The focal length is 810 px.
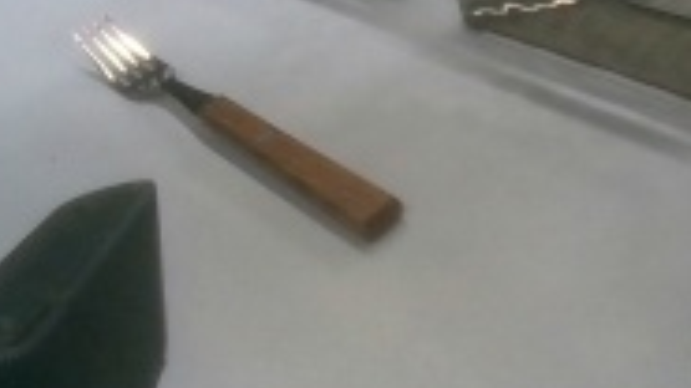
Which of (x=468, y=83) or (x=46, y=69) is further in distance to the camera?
(x=46, y=69)

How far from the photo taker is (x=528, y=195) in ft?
0.82

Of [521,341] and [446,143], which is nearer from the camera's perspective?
[521,341]

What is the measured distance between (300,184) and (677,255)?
118 mm

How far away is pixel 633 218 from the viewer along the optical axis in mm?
232

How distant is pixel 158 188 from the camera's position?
0.983 ft

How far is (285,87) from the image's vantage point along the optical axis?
32.5cm

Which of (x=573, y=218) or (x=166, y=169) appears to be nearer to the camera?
(x=573, y=218)

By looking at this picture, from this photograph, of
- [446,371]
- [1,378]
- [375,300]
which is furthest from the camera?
[375,300]

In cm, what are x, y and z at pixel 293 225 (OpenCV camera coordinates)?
(-1.7, 1.0, 26.7)

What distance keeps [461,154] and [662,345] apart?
0.313 ft

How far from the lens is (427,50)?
12.56 inches

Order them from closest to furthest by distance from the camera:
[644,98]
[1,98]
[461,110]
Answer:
[644,98], [461,110], [1,98]

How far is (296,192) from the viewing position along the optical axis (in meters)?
0.27

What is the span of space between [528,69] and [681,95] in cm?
5.7

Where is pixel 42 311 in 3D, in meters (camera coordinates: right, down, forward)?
(-0.026, 0.010, 0.070)

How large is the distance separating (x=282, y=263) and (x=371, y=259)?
0.03 m

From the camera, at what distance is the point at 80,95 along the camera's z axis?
1.189 feet

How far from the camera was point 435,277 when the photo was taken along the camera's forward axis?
235 millimetres

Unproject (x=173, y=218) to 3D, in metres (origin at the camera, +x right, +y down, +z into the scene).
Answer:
(-0.060, 0.008, 0.285)

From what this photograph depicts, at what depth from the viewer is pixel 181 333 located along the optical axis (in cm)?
24.6

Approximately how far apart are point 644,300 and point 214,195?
148mm

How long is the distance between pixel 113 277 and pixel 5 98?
32.5cm
